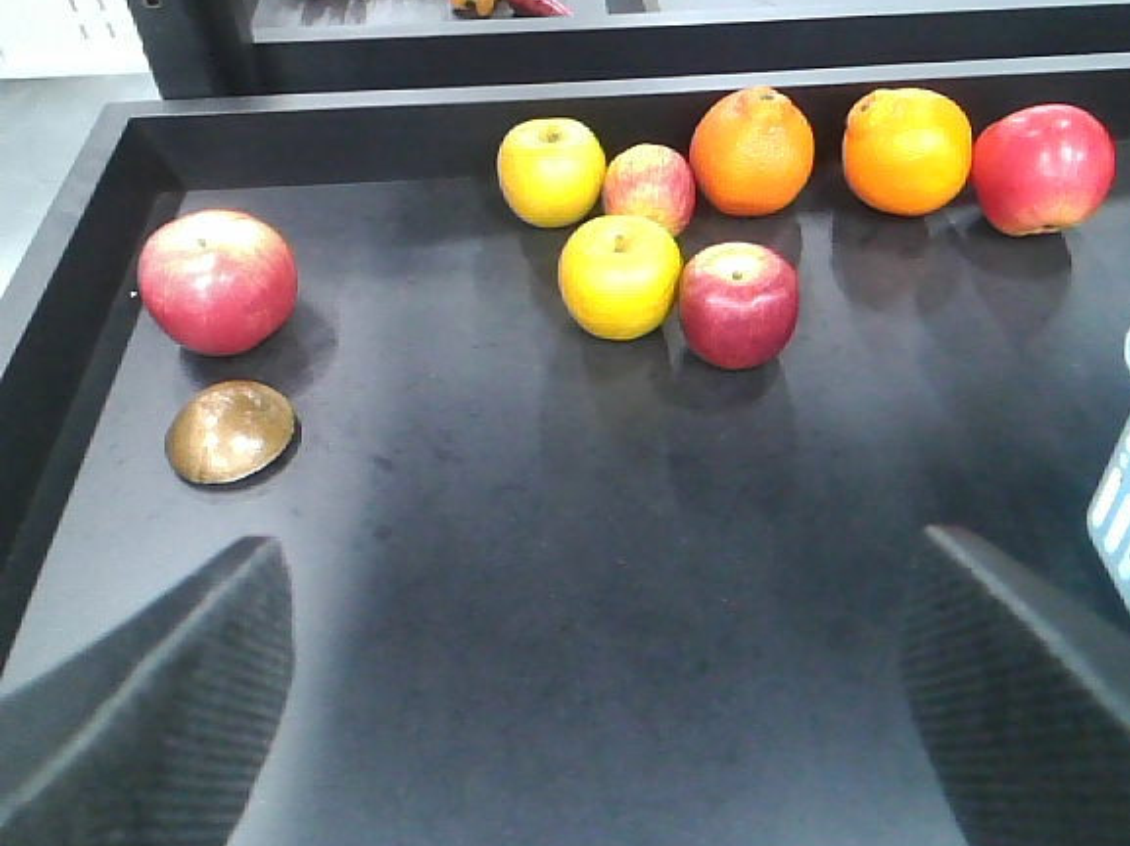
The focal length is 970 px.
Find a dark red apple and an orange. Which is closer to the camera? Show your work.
Dark red apple: at (737, 286), depth ~ 59.3 cm
Orange: at (751, 155), depth ~ 69.4 cm
Compare the depths: 59.3 < 69.4
Answer: dark red apple
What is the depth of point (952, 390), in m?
0.617
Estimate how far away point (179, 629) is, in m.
0.093
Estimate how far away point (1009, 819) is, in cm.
9.6
